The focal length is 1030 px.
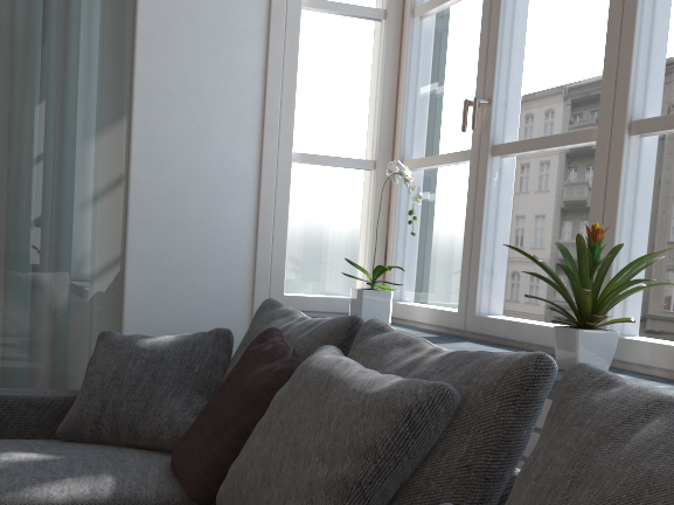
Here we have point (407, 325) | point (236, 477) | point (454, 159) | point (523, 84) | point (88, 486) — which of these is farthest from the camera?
point (523, 84)

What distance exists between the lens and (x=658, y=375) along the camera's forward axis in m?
2.28

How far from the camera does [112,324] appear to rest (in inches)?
138

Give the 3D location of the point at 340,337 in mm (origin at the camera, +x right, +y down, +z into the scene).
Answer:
(8, 207, 2516)

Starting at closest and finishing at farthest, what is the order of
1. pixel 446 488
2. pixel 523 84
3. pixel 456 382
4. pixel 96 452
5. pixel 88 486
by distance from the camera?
pixel 446 488
pixel 456 382
pixel 88 486
pixel 96 452
pixel 523 84

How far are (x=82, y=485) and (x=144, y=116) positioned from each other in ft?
4.85

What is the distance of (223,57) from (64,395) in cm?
128

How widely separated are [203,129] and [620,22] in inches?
61.4

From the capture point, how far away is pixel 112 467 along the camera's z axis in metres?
2.65

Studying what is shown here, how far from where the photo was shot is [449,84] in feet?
92.8

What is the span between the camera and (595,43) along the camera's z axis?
26.7 m

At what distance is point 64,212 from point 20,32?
1.89ft

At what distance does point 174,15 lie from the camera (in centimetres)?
357

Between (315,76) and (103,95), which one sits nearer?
(103,95)

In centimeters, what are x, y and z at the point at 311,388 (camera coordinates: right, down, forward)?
(-5, 28, 210)

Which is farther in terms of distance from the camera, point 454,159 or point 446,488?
point 454,159

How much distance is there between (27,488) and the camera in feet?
7.87

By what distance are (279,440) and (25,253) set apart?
1668mm

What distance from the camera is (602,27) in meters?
26.6

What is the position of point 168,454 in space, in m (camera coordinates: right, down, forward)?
(-0.47, 0.57, 2.87)

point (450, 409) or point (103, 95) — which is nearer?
point (450, 409)

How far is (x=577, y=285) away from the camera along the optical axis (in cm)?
219

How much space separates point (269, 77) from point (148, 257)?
0.75 m
